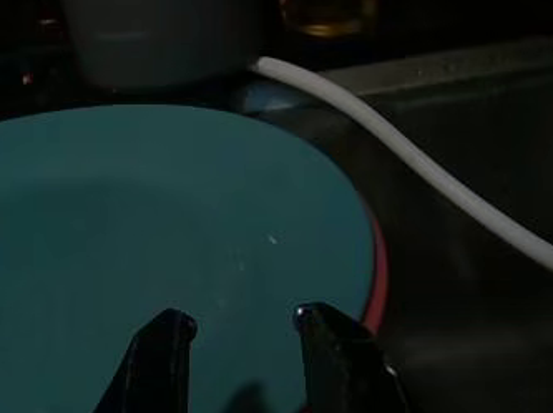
Between the spot at 362,266 and the spot at 130,161, the greater distance from the camera belongs to the spot at 130,161.
Of the spot at 75,165 and the spot at 326,40, the one with the larger depth is the spot at 326,40.
The spot at 319,196 sits 0.190 m from the camera.
The distance between the lens and the spot at 324,203 is 0.187 m.
The distance between the lens and the spot at 254,22 is 0.380 m.
